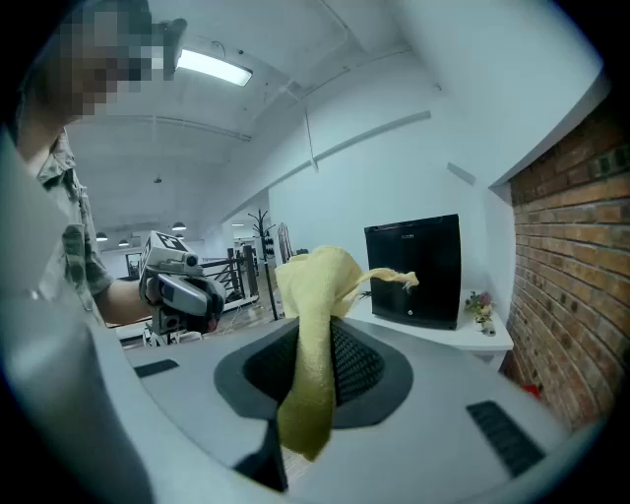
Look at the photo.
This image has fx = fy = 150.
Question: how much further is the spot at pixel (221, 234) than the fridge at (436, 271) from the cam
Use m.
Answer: 3.33 m.

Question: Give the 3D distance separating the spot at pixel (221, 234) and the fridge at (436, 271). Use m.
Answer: 4.66 m.

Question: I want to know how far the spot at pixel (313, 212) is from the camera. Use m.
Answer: 1.74 m.

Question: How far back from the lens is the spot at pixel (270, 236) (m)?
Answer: 2.32 m.

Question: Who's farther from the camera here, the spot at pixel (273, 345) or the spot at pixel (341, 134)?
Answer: The spot at pixel (341, 134).

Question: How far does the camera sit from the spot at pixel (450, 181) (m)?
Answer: 0.85 m.

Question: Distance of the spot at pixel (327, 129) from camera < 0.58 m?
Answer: No.

